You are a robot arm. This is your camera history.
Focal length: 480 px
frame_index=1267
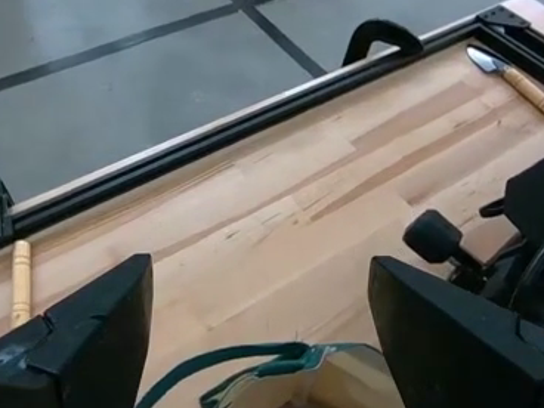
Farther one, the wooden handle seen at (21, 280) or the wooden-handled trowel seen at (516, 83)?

The wooden-handled trowel is deeper.

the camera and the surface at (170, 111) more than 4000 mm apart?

No

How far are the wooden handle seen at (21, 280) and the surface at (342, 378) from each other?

Best guess: 305 mm.

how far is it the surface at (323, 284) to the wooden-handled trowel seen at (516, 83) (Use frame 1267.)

Just about 451 mm.

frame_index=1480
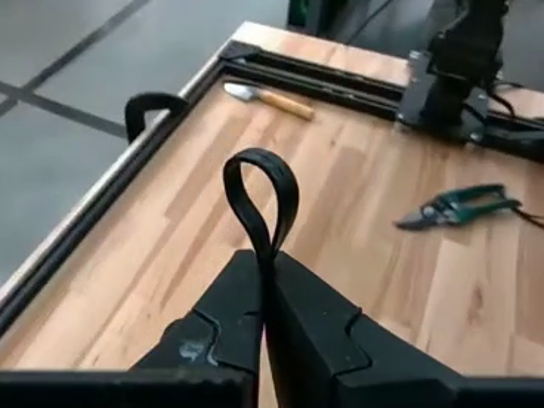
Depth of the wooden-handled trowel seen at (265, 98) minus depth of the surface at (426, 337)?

Roughly 252 mm farther from the camera.

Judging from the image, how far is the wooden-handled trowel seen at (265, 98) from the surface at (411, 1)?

roughly 2230 mm

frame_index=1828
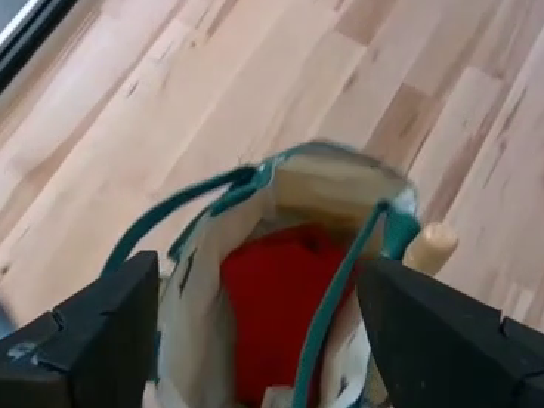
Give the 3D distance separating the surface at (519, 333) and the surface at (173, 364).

They're about 202 mm apart.

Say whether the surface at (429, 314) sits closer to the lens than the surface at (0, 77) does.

Yes

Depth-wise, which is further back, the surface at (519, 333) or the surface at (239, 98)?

I'd go with the surface at (239, 98).

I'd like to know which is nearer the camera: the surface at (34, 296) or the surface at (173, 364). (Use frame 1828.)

That would be the surface at (173, 364).

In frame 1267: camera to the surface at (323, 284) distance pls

497 mm, roughly.

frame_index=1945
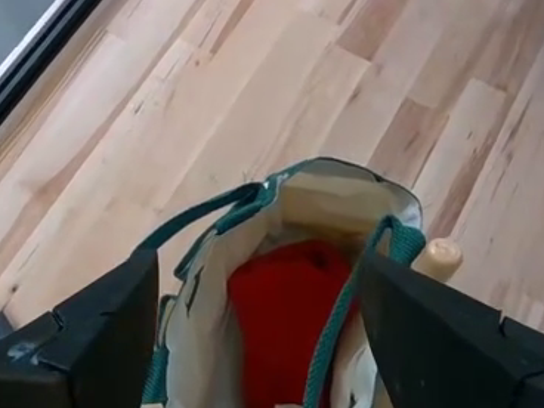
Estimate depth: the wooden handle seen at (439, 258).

It's 231 mm away.

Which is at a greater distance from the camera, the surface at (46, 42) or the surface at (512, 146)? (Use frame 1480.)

The surface at (46, 42) is more distant.

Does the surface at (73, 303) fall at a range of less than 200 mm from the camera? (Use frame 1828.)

Yes

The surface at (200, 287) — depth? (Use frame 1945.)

Approximately 278 mm.

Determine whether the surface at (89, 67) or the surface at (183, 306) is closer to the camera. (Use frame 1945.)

The surface at (183, 306) sits closer.

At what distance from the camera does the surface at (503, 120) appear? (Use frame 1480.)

Around 776 mm.

